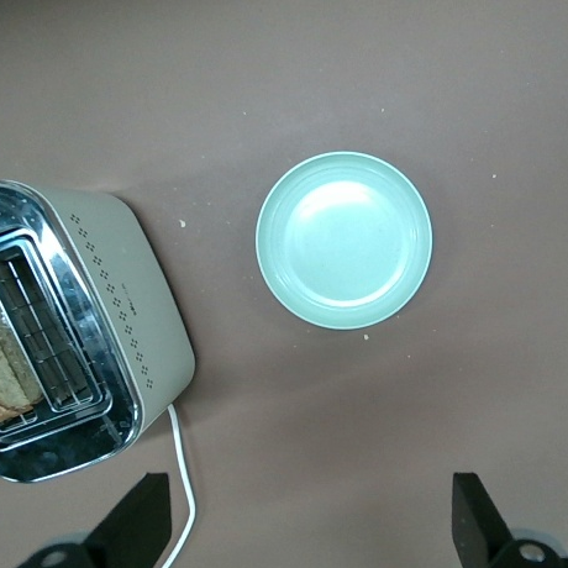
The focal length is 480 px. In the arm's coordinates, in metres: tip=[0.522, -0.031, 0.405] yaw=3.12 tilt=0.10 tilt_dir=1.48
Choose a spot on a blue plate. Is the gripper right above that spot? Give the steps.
Blue plate: at (343, 222)
Where the gripper would land: (337, 290)
Gap right in the image ≈ 0.010 m
Gap up in the image ≈ 0.078 m
Image right, in the arm's axes = (cos(yaw), sin(yaw)) = (cos(3.12), sin(3.12)) = (-1.000, 0.022)
Image up, in the arm's axes = (-sin(yaw), cos(yaw)) = (-0.022, -1.000)
Move = gap right · image right + gap up · image up = 0.010 · (-1.000, 0.022) + 0.078 · (-0.022, -1.000) = (-0.012, -0.078) m
Target = tip + move = (0.522, -0.031) + (-0.012, -0.078) = (0.510, -0.109) m
Distance to move = √((-0.012)² + (-0.078)²) = 0.079 m
Lined up (within 0.02 m)? 0.079 ≥ 0.02, so no
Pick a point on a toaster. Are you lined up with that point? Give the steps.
Toaster: at (58, 262)
Where the gripper would land: (337, 290)
Gap right in the image ≈ -0.217 m
Gap up in the image ≈ 0.057 m
Image right, in the arm's axes = (cos(yaw), sin(yaw)) = (cos(3.12), sin(3.12)) = (-1.000, 0.022)
Image up, in the arm's axes = (-sin(yaw), cos(yaw)) = (-0.022, -1.000)
Move = gap right · image right + gap up · image up = -0.217 · (-1.000, 0.022) + 0.057 · (-0.022, -1.000) = (0.216, -0.062) m
Target = tip + move = (0.522, -0.031) + (0.216, -0.062) = (0.738, -0.093) m
Distance to move = √(0.216² + (-0.062)²) = 0.225 m
Lined up (within 0.02 m)? 0.225 ≥ 0.02, so no
